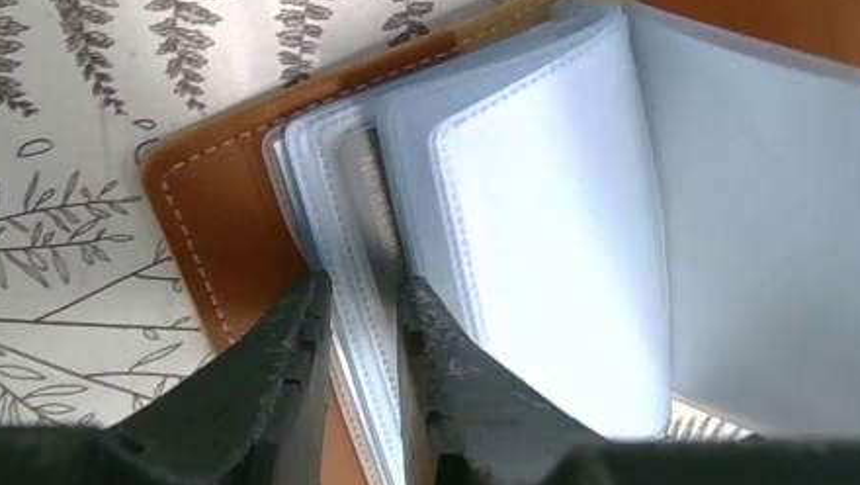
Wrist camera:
Q1. Compute the lateral displacement of the pale blue-grey sleeves seen at x=558, y=218 from the center of the fingertips. No need to be exact.
A1. Best guess: 34 mm to the right.

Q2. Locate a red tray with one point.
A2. I can't tell, because I don't see any red tray.

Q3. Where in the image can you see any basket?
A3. This photo doesn't show any basket.

